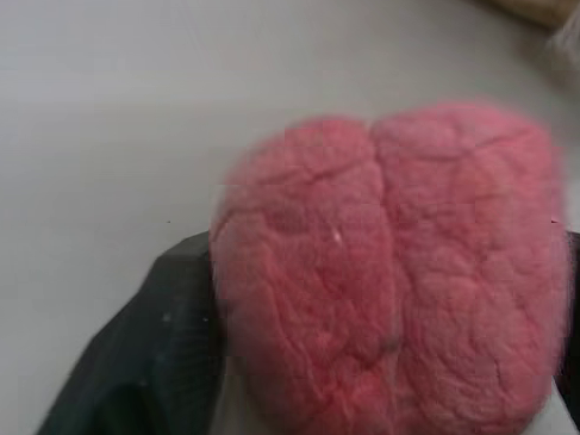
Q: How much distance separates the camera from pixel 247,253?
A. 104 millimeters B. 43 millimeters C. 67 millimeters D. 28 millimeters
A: C
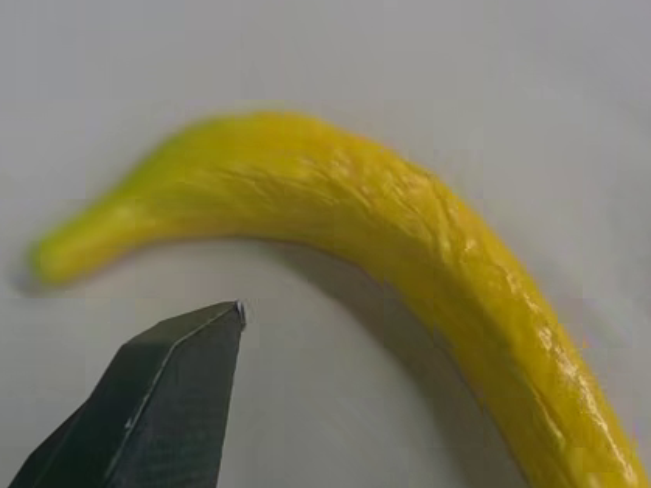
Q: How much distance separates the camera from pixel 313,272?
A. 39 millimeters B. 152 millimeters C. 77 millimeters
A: B
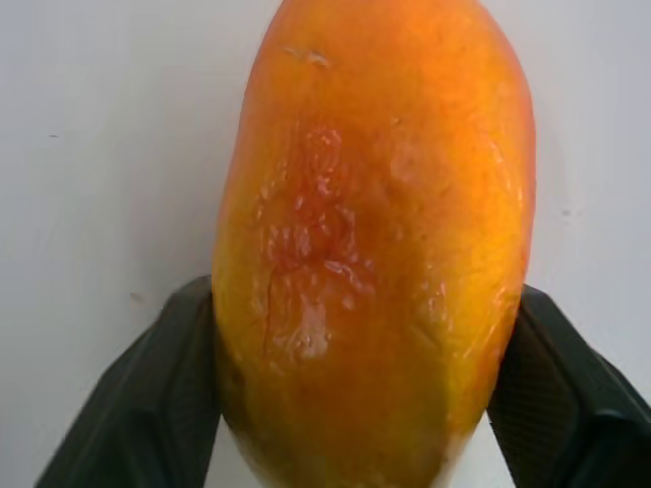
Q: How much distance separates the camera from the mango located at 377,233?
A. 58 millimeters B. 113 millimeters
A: A
